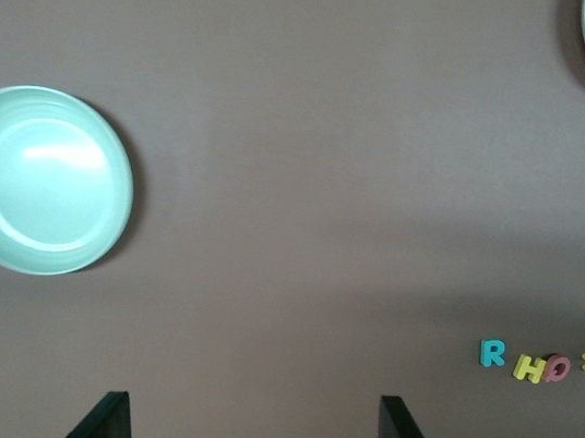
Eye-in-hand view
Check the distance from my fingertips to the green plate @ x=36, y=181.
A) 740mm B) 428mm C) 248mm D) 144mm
B)
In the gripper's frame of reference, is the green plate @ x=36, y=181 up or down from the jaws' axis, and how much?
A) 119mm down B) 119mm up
B)
